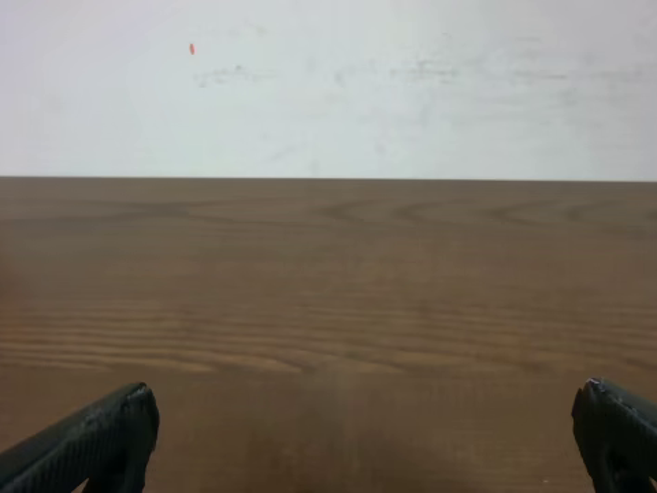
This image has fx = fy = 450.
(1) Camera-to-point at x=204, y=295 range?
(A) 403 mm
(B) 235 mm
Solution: (A)
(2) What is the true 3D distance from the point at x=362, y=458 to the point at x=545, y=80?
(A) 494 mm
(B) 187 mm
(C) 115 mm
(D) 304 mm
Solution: (A)
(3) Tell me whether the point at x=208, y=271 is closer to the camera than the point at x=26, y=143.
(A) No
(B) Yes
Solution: (B)
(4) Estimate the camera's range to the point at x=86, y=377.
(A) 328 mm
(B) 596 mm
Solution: (A)
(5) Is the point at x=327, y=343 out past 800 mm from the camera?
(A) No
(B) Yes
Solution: (A)
